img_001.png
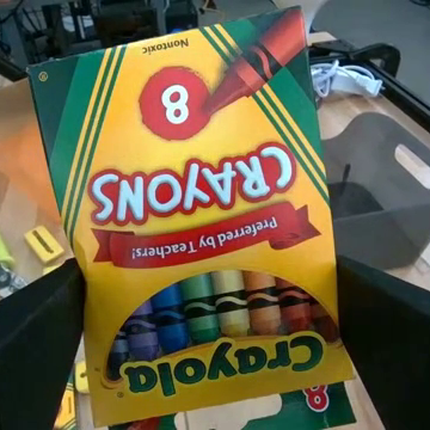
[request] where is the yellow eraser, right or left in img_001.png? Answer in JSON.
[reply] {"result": "left"}
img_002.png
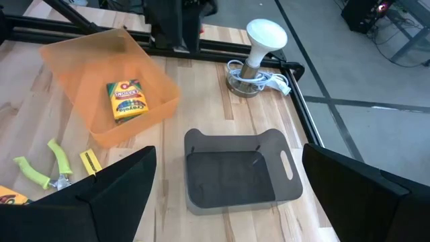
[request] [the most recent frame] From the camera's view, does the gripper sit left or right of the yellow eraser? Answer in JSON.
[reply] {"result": "right"}
